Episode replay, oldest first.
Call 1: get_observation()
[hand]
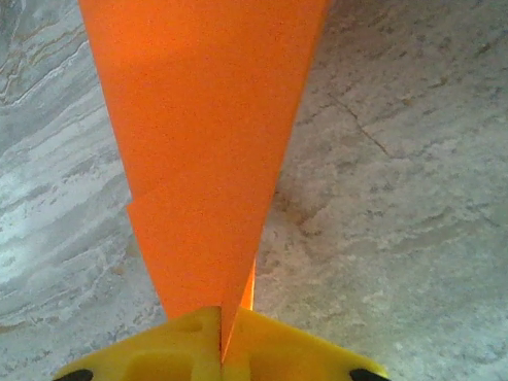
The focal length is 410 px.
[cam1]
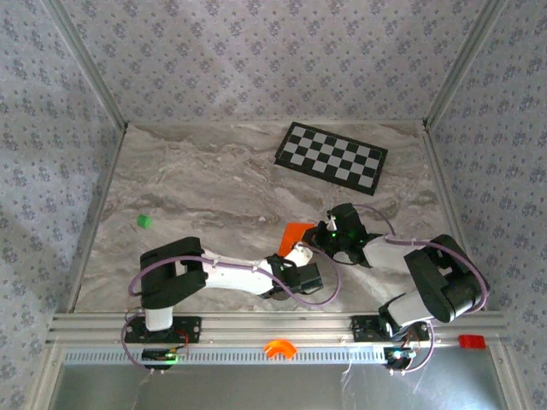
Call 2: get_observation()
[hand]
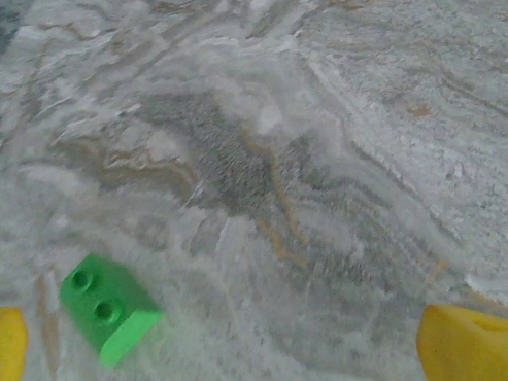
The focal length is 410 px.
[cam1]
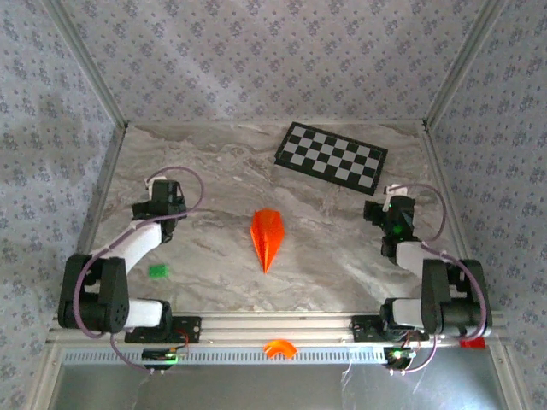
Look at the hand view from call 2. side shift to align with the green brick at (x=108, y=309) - Left by 4.1 centimeters
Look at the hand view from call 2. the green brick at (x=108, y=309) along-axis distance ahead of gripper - 4.6 centimeters
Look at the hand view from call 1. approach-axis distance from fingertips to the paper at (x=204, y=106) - 4.2 centimeters
